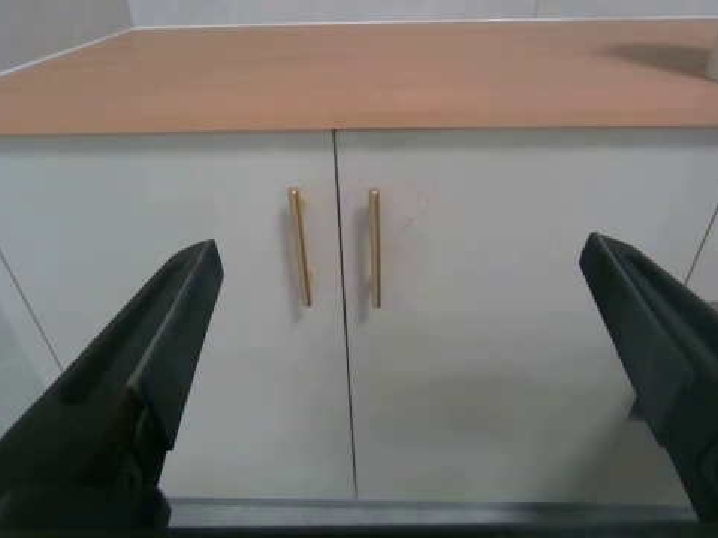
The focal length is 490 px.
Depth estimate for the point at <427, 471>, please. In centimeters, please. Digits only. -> 77.8
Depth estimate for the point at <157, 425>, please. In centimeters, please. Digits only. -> 8.8
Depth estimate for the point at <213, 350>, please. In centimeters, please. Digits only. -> 63.1
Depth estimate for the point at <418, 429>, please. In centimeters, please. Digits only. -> 71.9
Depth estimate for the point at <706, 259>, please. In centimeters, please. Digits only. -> 53.3
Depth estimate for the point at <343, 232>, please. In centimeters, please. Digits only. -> 53.2
